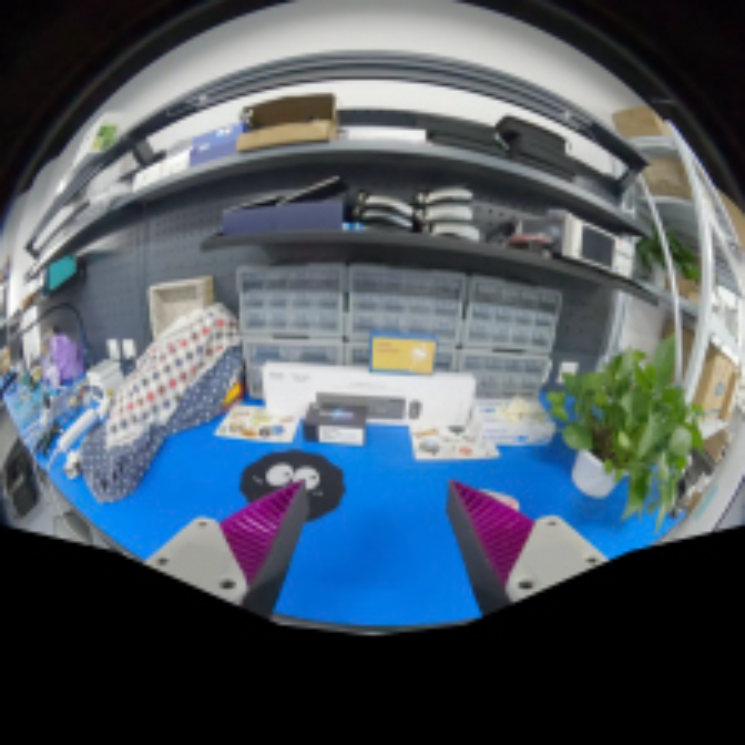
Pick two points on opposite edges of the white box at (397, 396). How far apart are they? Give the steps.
Real size ≈ 54.3 cm
Opposite edges: (263, 389), (472, 401)
Size in pixels = √((472 − 263)² + (401 − 389)²) = 209 px
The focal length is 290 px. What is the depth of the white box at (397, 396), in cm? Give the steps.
Distance = focal length × real size ÷ size in pixels = 290 × 54.3 ÷ 209 = 75.3 cm
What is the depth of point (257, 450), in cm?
61.9
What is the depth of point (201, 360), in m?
0.69
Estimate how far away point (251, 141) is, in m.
0.46
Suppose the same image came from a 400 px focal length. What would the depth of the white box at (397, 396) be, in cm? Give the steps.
Distance = focal length × real size ÷ size in pixels = 400 × 54.3 ÷ 209 = 103.9 cm
